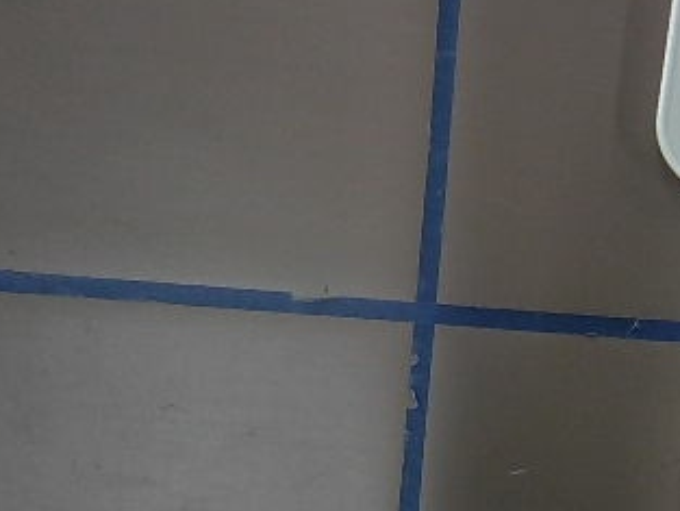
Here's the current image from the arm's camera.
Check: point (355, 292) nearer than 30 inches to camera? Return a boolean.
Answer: true
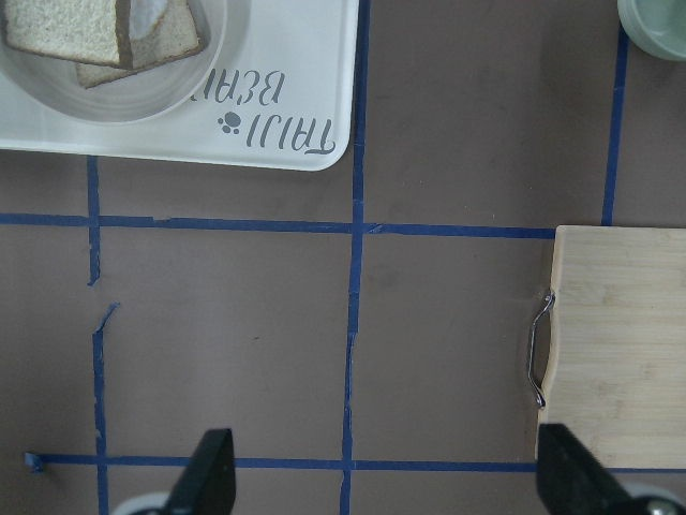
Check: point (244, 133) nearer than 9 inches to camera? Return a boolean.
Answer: false
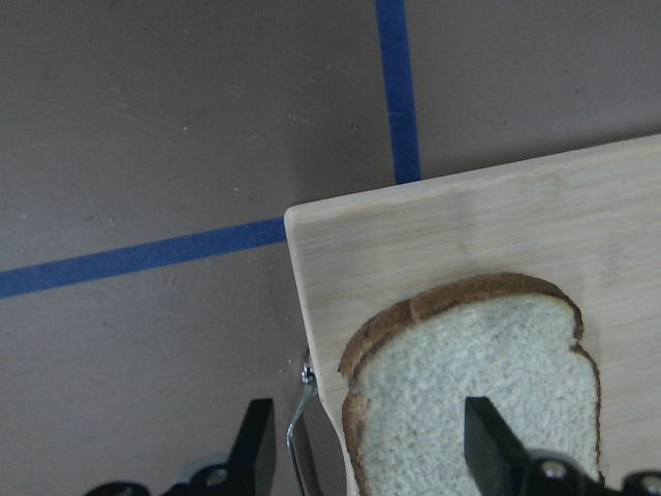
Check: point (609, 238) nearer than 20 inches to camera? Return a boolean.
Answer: true
